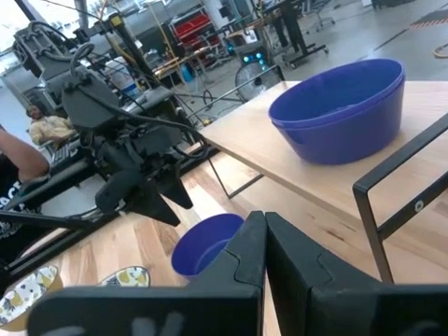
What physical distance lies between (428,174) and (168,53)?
4.331 metres

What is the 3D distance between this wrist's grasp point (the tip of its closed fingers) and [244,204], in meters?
0.463

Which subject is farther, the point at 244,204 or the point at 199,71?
the point at 199,71

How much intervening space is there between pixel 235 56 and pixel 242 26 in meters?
0.400

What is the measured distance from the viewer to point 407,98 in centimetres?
30.5

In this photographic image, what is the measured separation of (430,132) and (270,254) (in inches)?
6.29

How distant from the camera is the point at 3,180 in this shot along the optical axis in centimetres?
138.5

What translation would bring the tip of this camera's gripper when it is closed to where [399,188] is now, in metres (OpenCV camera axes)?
(0.107, -0.005, 0.096)

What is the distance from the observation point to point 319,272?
0.206 feet

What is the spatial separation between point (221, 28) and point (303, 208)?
4174 millimetres

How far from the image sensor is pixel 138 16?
12.763ft

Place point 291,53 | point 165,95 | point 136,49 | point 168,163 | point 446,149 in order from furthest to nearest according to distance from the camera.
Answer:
point 291,53 → point 136,49 → point 165,95 → point 168,163 → point 446,149

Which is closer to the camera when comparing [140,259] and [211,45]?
[140,259]

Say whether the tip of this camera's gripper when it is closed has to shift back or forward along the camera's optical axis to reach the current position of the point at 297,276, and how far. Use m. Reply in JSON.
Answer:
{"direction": "back", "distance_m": 0.043}

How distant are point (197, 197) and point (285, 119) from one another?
41.1cm

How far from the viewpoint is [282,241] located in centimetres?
8.0

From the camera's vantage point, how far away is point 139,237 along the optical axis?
2.113 feet

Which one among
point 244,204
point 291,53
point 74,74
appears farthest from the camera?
point 291,53

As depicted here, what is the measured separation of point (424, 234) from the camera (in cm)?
33.7

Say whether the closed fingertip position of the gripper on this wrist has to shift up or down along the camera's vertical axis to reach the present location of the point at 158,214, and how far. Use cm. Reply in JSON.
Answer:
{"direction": "down", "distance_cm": 5.1}

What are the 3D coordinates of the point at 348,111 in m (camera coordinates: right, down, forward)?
(0.092, -0.042, 0.220)

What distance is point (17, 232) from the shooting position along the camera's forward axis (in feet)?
2.963

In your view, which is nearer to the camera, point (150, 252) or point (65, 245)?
point (150, 252)

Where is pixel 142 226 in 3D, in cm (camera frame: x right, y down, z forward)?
(-18.2, 13.0, 67.9)

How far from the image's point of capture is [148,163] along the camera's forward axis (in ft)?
1.441

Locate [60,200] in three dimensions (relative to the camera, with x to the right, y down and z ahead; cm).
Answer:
(-67.6, 13.3, 126.3)

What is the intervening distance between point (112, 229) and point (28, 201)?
2.262ft
